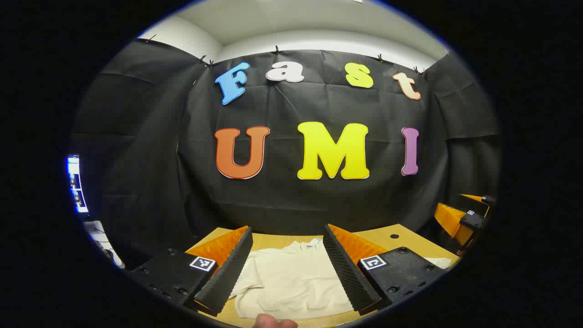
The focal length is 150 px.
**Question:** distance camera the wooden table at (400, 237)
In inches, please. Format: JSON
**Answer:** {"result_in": 19.7}

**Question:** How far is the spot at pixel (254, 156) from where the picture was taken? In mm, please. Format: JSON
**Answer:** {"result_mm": 685}

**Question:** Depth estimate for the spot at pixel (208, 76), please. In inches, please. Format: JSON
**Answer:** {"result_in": 27.1}

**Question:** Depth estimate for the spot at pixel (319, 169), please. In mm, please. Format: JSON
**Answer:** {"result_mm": 635}

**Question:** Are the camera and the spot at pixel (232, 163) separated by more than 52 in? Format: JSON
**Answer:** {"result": false}

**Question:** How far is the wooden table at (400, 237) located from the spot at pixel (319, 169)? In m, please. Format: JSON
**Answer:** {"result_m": 0.607}

